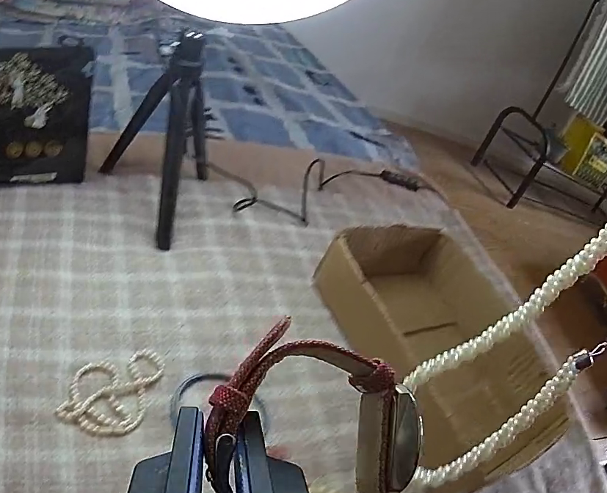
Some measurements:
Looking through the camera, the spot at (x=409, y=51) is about 182.8 cm away.
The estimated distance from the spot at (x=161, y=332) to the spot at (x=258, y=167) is 30.1 cm.
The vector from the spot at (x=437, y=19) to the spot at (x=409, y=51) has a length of 20.4 cm.
